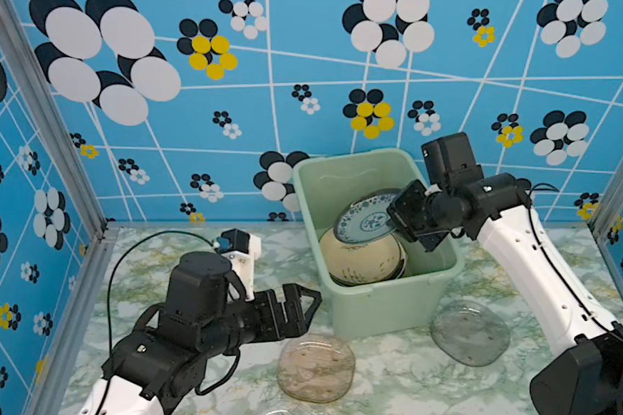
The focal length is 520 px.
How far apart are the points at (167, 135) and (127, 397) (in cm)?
73.4
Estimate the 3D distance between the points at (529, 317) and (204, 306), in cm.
75.0
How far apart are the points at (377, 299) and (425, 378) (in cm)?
20.7
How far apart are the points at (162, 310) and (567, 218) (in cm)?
104.2
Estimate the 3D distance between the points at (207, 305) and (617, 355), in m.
0.458
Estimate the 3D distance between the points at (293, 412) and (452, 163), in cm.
51.0
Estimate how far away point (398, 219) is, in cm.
81.0
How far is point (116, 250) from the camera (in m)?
1.184
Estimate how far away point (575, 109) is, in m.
1.043
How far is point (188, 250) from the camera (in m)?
1.183
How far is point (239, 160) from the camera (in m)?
1.134
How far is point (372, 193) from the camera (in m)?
0.972
